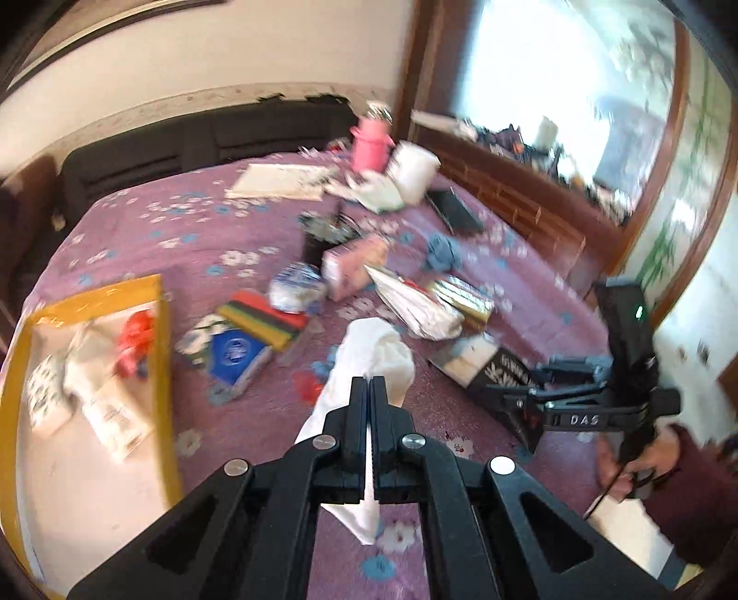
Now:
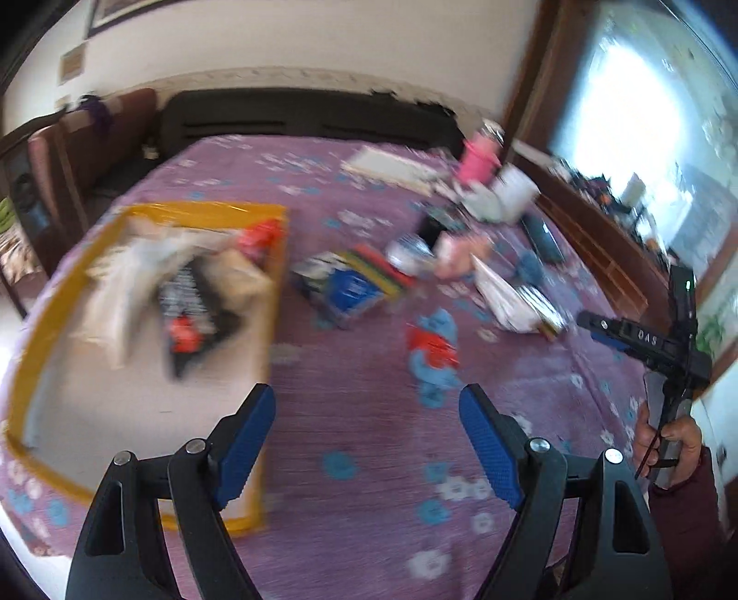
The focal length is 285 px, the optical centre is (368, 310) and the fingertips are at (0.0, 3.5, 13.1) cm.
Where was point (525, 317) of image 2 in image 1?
[439, 321]
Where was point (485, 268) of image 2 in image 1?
[382, 277]
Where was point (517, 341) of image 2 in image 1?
[439, 347]
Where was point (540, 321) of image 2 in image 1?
[459, 319]
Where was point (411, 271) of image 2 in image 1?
[296, 308]
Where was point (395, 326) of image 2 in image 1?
[292, 378]
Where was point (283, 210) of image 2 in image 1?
[156, 281]
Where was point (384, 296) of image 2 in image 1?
[271, 348]
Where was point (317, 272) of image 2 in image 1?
[197, 344]
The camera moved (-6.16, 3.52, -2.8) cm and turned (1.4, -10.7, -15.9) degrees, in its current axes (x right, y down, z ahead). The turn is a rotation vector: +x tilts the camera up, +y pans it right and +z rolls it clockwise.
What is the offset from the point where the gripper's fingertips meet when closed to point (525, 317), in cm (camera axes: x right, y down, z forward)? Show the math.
Match in image 1: (439, 321)
Lens distortion: large, but it mostly cancels out here
Corrected for the turn = (439, 321) rotated by (-1.4, 10.7, 15.9) degrees = (491, 357)
Parallax in y = 357 - 317 = 40 px
Pixels from centre = 357 - 310 = 47 px
Depth = (focal length * move down - pixels from centre * move ahead) / parallax = (285 * 3.52 - 47 * (-2.8)) / 40 = (1003.2 - (-131.6)) / 40 = 1134.8 / 40 = 28.4 cm
Right of the camera ≈ 17.6 cm
Down from the camera ≈ 0.8 cm
From the fingertips = (right, down, depth) - fingertips = (17.6, 0.8, 28.4) - (0.0, 3.5, 13.1) = (17.6, -2.7, 15.3) cm
Would the fingertips close on that exact spot? no
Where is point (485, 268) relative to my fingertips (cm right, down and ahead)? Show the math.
Match in image 1: (382, 277)
Lens distortion: too large to triangulate
Depth by eye ≈ 30.8 cm
Right of the camera ≈ 13.7 cm
Down from the camera ≈ -4.9 cm
From the fingertips = (right, down, depth) - fingertips = (13.7, -4.9, 30.8) - (0.0, 3.5, 13.1) = (13.7, -8.4, 17.7) cm
Would the fingertips close on that exact spot? no
